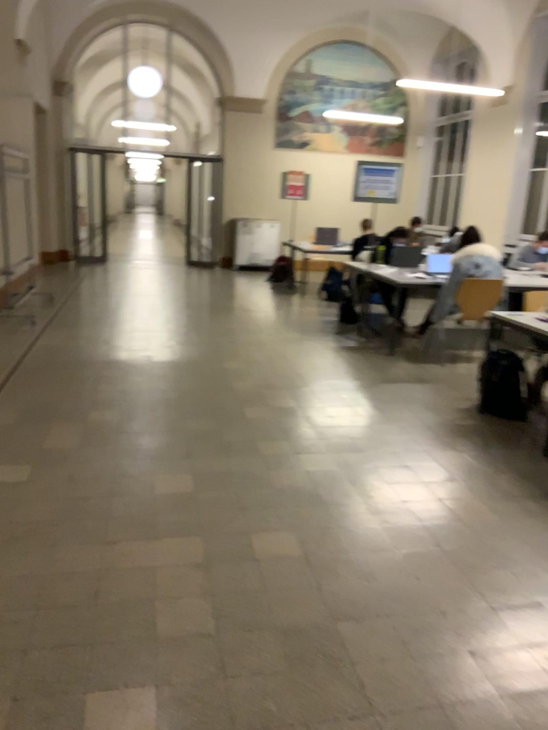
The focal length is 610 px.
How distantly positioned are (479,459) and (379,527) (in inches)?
43.0

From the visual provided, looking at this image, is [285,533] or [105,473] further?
[105,473]

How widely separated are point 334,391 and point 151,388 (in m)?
1.35

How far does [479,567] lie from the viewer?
2459 mm

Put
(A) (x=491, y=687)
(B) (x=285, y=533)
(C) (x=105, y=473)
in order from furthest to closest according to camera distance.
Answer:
(C) (x=105, y=473)
(B) (x=285, y=533)
(A) (x=491, y=687)

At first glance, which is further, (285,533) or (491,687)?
(285,533)

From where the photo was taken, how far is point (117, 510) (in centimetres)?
271

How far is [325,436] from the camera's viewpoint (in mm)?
3721

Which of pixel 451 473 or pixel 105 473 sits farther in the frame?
pixel 451 473

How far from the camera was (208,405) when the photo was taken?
4.09 metres

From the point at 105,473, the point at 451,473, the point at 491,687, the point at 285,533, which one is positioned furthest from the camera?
the point at 451,473

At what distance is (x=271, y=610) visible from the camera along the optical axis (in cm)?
212

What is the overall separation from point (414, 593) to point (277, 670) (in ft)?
2.17

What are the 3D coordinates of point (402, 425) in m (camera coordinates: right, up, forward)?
(0.84, -0.44, 3.98)

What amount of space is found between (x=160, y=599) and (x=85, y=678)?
403 mm

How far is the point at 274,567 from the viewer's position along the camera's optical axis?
2.37m

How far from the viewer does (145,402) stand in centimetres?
406

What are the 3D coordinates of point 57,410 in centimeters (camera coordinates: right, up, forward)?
(-135, -34, 384)

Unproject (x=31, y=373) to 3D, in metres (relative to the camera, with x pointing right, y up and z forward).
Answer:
(-1.78, -0.12, 4.52)

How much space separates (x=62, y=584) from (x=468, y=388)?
11.7 ft

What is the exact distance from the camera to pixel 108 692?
173 centimetres

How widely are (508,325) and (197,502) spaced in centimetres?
264

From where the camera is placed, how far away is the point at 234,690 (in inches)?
69.7
